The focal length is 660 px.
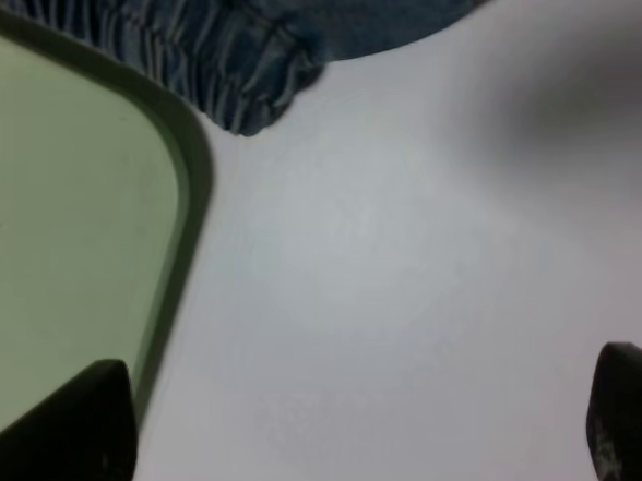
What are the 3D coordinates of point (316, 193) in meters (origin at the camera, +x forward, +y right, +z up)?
(0.230, -0.002, 0.016)

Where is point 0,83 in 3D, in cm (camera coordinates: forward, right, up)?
(26.1, -12.4, 6.1)

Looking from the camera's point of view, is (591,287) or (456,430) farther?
(456,430)

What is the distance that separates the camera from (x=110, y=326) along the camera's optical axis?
0.280 meters

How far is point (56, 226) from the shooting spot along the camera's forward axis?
0.274 metres

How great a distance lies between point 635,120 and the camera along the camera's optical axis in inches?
7.33

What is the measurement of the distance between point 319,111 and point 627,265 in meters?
0.107

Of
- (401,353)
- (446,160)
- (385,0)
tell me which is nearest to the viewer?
(385,0)

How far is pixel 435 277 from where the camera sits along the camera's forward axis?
223 millimetres

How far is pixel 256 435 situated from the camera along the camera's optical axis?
0.273 meters

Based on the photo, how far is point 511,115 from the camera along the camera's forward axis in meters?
0.198

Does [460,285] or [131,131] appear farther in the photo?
[131,131]

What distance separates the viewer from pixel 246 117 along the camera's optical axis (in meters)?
0.217

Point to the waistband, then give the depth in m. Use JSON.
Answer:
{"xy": [253, 40], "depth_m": 0.203}

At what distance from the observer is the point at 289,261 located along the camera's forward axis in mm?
242

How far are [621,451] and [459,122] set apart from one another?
0.413 feet

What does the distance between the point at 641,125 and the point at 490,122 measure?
0.041 m

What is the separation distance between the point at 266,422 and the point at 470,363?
89 mm
